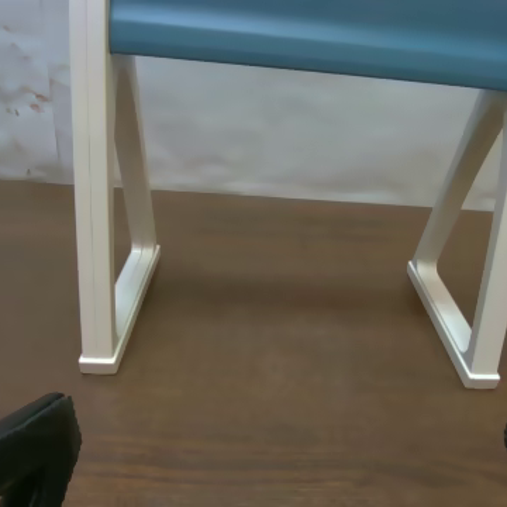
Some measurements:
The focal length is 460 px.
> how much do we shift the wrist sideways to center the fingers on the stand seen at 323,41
Right: 1.5 centimetres.
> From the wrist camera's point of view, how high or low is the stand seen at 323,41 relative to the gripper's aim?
Up: 5.7 centimetres.
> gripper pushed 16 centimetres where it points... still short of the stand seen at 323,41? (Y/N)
Y.
